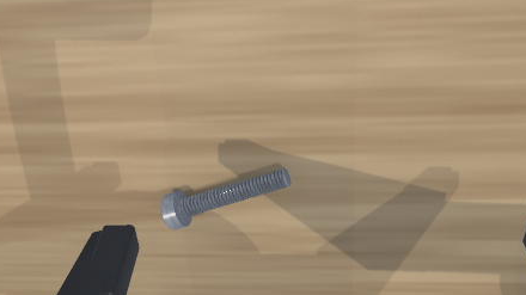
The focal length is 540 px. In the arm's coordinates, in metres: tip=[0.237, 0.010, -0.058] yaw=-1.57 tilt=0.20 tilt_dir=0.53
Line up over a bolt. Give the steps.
Bolt: pixel (185, 206)
Where the gripper would land: (334, 148)
Gap right in the picture: about -0.044 m
Gap up in the picture: about -0.017 m
Picture right, in the arm's axes = (cos(yaw), sin(yaw)) = (cos(-1.57), sin(-1.57)) = (0.001, -1.000)
Picture up, in the arm's axes = (-sin(yaw), cos(yaw)) = (1.000, 0.001)
Move = gap right * picture right + gap up * picture up = -0.044 * (0.001, -1.000) + (-0.017) * (1.000, 0.001) = (-0.017, 0.044) m
New position = tip + move = (0.237, 0.010) + (-0.017, 0.044) = (0.220, 0.054) m
Distance to move = sqrt((-0.017)^2 + 0.044^2) = 0.047 m
Lined up to begin with (within 0.02 m)? 0.047 >= 0.02, so no
